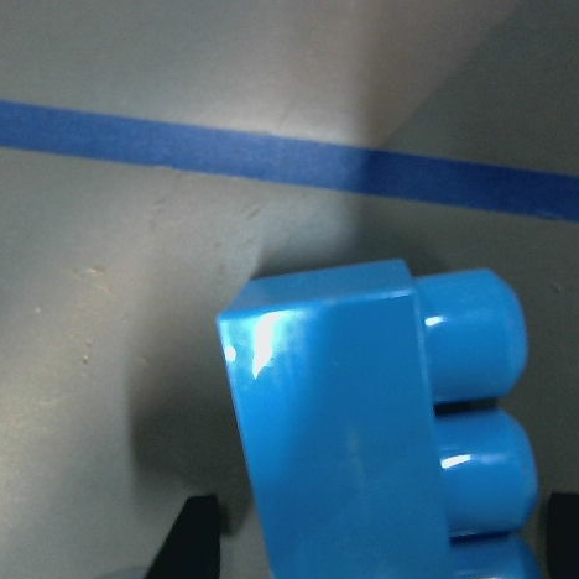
tell me up or down in the wrist image to point at the blue block located at column 334, row 351
Answer: Up
what's the side-to-side gap from the fingers to the blue block located at column 334, row 351
No need to be exact.
Answer: Left: 13 mm
